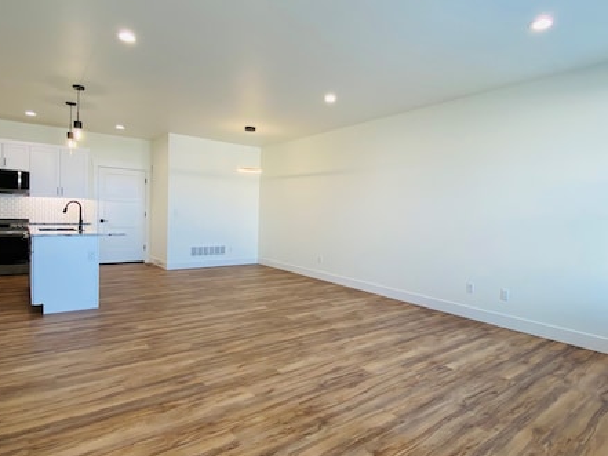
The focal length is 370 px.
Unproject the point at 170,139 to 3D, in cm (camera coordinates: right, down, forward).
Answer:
(-271, -179, 753)

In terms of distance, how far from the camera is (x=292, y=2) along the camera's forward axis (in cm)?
274

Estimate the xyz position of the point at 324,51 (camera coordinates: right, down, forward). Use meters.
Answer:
(0.20, -1.70, 3.55)

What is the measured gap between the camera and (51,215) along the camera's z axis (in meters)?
7.33

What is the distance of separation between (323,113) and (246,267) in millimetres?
3953

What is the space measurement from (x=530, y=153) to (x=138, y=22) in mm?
4171

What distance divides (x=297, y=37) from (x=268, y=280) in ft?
14.7

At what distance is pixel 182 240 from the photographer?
784 cm

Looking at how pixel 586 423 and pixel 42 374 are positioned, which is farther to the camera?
pixel 42 374

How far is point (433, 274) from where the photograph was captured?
5.11 meters

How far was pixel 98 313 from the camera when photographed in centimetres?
453

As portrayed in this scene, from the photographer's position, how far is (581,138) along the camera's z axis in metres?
3.73

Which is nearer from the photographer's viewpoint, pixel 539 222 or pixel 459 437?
pixel 459 437

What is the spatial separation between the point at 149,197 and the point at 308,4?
6779 mm

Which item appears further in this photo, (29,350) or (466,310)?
(466,310)

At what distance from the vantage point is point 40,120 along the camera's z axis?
22.4 ft

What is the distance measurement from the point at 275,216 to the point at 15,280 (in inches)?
190

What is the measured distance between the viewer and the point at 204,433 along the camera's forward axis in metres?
2.17

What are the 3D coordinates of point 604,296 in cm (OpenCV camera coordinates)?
(297, 68, 360)

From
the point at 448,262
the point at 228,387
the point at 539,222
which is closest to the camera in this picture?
the point at 228,387

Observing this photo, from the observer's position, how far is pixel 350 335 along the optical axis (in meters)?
3.93

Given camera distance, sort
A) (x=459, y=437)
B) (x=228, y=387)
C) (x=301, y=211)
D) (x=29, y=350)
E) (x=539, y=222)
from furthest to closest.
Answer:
(x=301, y=211) → (x=539, y=222) → (x=29, y=350) → (x=228, y=387) → (x=459, y=437)

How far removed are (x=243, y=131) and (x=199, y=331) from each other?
14.2ft
